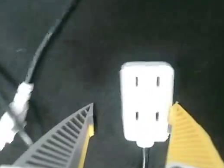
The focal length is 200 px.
(1) Before the grasp: does the white outlet block located at x=146, y=101 fit within a 6 centimetres grip aperture? Reply YES or NO.
Solution: YES.
(2) Next: overall length of the white outlet block located at x=146, y=101. Roughly is fine. Tell me briefly.
Solution: My estimate is 5 centimetres.
(3) Let me know the depth of the white outlet block located at x=146, y=101. Roughly is fine. Tell me briefly.
Solution: I'd estimate 12 centimetres.
